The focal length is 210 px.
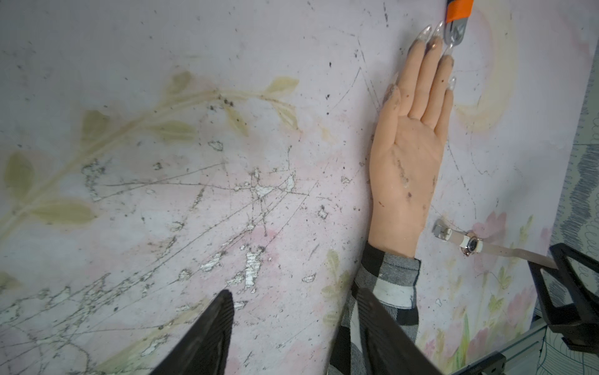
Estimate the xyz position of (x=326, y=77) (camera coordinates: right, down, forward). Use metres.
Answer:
(0.027, -0.087, 0.186)

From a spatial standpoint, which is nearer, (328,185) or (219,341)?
(219,341)

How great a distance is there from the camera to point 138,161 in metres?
0.140

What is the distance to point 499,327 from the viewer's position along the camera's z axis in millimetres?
402

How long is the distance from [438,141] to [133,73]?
269 mm

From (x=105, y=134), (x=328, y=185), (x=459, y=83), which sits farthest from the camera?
(x=459, y=83)

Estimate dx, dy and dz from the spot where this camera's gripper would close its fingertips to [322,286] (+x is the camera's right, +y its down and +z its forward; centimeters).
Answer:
(2.7, 4.9, 12.2)

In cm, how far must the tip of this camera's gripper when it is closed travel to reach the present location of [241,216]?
9.3

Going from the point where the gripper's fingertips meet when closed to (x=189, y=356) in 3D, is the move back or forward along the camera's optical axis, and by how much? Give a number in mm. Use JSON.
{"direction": "back", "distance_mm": 34}

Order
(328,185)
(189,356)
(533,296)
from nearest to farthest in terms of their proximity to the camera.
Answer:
(189,356)
(328,185)
(533,296)

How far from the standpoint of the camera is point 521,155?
343mm

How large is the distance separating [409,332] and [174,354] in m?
0.215

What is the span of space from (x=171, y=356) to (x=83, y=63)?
0.513 ft

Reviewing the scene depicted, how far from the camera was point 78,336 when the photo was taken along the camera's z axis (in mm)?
141

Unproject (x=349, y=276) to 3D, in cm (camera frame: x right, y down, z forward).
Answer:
(5.9, 9.6, 23.1)

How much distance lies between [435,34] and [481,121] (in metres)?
0.138

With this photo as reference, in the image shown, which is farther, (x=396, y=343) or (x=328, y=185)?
(x=328, y=185)

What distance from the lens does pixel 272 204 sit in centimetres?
18.3

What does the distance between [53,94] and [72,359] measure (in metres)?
0.161

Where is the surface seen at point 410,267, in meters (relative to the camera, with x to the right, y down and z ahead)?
(0.111, 0.076, 0.201)

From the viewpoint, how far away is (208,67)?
0.149 meters

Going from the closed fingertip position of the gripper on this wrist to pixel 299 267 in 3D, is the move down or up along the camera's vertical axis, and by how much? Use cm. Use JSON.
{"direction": "down", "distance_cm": 2.5}

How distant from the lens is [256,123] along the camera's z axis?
0.550 feet

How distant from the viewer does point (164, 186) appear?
0.148 m

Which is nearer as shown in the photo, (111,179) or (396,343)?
(396,343)

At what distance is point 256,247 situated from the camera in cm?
18.3

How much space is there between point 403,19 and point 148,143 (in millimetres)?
254
